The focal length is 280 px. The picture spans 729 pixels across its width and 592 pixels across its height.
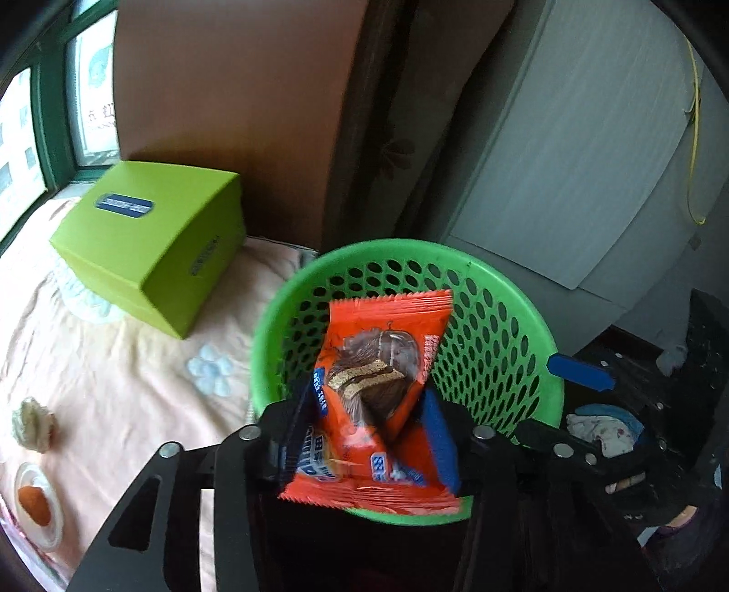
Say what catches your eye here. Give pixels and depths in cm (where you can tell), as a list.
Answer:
- window (27, 136)
- bedspread (128, 377): 18.2 cm

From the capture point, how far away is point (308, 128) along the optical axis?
20.0 cm

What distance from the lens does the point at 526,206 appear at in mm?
420

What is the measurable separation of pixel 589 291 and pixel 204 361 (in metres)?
0.771

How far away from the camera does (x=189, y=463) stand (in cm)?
6.3

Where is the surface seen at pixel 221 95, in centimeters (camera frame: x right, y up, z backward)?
(-12.9, 19.4, -17.4)

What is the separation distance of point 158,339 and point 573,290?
0.781 meters

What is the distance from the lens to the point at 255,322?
246 millimetres

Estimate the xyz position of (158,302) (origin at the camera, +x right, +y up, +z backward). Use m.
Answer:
(-0.154, 0.005, -0.169)

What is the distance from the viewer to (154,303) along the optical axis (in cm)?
16.4

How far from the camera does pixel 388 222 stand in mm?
630

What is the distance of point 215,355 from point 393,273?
204mm

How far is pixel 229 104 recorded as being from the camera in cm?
18.1

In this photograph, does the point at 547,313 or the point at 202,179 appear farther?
the point at 547,313

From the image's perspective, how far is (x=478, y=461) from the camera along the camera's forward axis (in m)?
0.068

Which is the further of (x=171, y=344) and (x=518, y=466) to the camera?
(x=171, y=344)

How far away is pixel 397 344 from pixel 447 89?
0.491 meters
